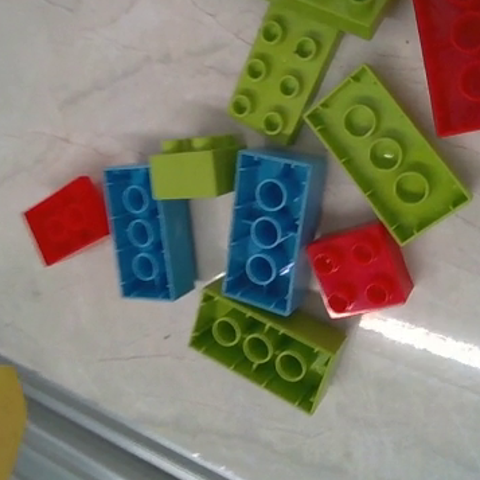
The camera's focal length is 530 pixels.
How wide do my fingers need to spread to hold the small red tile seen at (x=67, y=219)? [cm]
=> 3.2 cm
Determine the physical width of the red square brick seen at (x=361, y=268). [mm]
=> 36 mm
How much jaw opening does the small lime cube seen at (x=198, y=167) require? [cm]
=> 2.5 cm
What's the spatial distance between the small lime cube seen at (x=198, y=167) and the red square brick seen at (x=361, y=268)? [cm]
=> 7.6 cm
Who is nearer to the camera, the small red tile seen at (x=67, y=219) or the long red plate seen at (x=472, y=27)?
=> the long red plate
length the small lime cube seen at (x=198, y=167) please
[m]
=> 0.036 m
